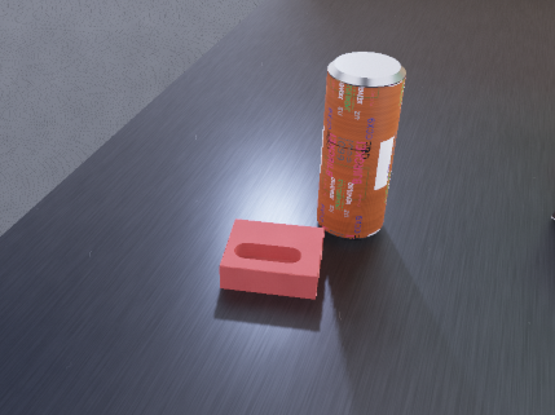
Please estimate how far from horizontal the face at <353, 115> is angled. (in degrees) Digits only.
90

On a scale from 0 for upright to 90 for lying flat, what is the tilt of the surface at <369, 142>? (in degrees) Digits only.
0

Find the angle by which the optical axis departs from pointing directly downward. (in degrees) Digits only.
55

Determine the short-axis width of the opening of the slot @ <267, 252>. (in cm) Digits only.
1.8

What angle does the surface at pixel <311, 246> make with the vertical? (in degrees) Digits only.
90

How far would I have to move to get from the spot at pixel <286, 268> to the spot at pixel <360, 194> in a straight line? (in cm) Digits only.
8.1

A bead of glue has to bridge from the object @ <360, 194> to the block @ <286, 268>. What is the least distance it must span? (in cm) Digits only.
1.5

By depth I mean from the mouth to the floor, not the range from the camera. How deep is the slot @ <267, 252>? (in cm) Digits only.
1.2

